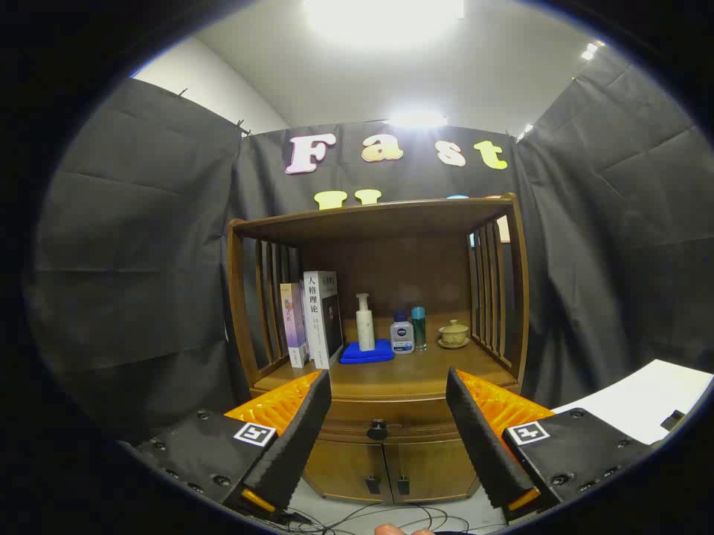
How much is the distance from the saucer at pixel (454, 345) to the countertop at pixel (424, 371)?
approx. 15.4cm
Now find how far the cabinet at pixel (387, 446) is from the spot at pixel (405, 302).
approx. 47.0cm
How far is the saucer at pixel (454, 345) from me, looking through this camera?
approx. 56.8cm
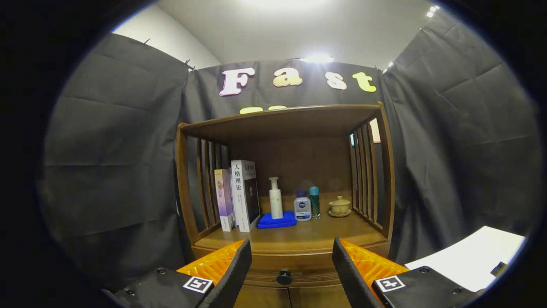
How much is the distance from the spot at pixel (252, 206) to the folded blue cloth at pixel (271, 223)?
approx. 9.6cm
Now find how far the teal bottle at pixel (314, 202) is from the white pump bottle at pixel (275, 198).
approx. 14.3cm
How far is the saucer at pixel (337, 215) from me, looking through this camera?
approx. 54.6cm
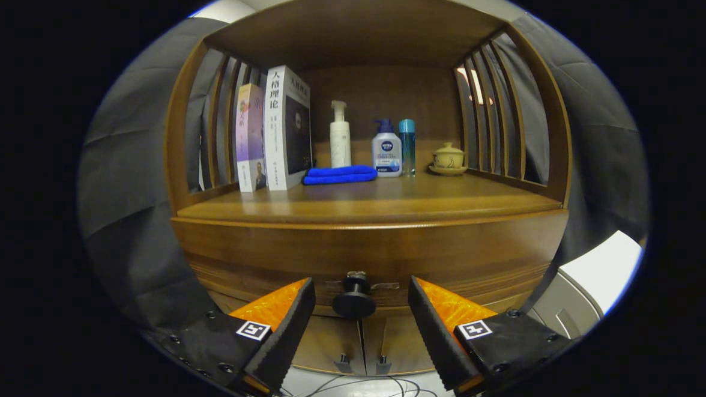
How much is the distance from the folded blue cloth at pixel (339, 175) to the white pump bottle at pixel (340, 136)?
approx. 10.6cm
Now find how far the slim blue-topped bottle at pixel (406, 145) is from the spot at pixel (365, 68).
approx. 30.0cm
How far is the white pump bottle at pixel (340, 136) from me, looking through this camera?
approx. 38.9cm
